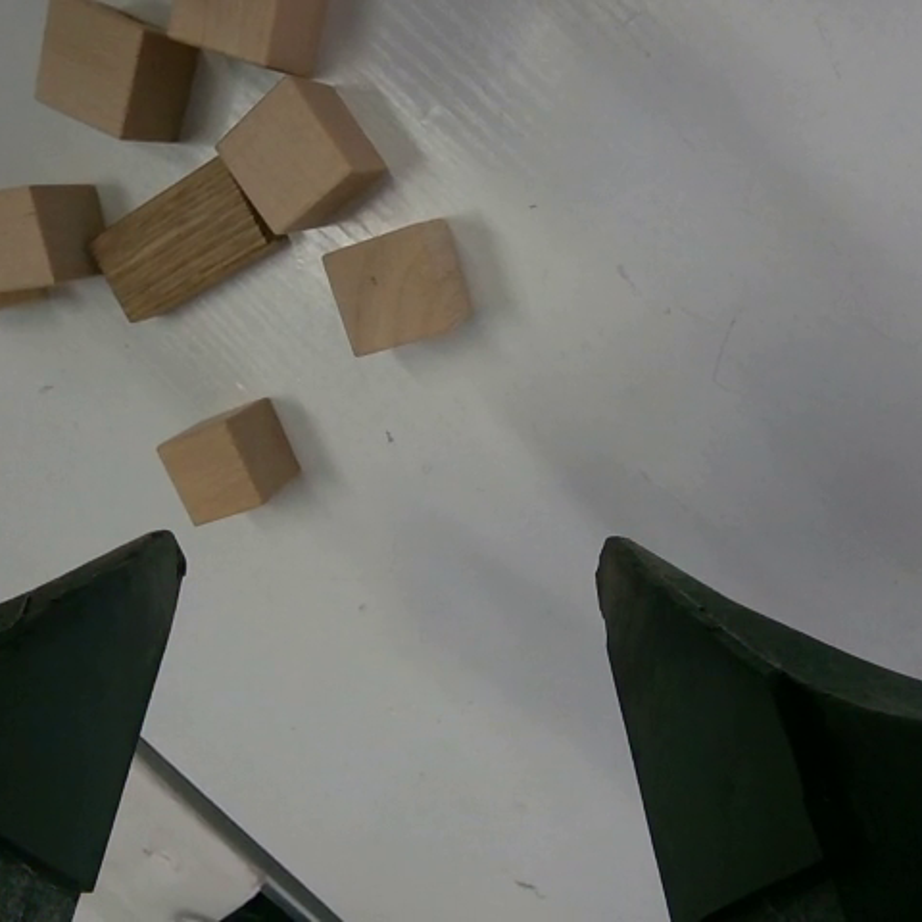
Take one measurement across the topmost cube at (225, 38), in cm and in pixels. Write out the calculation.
True size ≈ 4.0 cm
Opposite edges: (175, 38), (319, 38)
Size in pixels = 319 - 175 = 144 px
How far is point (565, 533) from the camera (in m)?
0.248
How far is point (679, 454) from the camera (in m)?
0.228
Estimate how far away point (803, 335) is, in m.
0.207
